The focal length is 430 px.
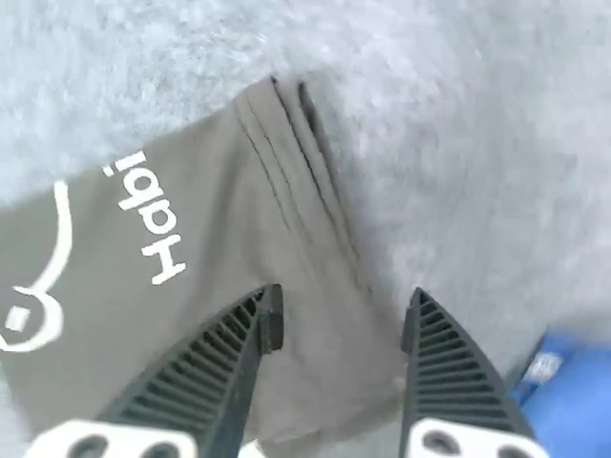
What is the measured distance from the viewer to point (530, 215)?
0.705ft

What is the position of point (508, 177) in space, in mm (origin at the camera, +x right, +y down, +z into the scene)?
(95, -25, 213)

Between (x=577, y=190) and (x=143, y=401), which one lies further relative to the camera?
(x=577, y=190)

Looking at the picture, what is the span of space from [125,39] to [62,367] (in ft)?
0.50

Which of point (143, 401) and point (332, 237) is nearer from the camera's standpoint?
point (143, 401)

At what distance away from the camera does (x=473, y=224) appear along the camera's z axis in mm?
213

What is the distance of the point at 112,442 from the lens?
72 mm

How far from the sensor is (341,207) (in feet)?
0.68

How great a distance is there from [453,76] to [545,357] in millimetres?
144

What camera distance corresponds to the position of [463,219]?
0.697ft

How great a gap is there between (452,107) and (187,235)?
0.14 metres

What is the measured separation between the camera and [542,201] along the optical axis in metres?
0.21

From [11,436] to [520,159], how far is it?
0.916 feet

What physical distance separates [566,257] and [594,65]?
9.6 cm

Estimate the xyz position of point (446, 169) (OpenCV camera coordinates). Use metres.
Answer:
(0.064, -0.029, 0.210)

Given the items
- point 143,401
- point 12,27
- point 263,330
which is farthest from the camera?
point 12,27

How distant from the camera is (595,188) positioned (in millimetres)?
216

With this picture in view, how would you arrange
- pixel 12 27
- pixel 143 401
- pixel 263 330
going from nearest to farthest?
pixel 143 401
pixel 263 330
pixel 12 27

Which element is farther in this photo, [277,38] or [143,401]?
[277,38]

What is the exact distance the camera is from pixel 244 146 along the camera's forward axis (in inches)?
7.96

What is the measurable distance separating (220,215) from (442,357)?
0.435ft

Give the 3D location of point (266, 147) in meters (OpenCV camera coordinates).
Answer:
(-0.023, -0.039, 0.203)

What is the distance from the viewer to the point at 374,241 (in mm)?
210
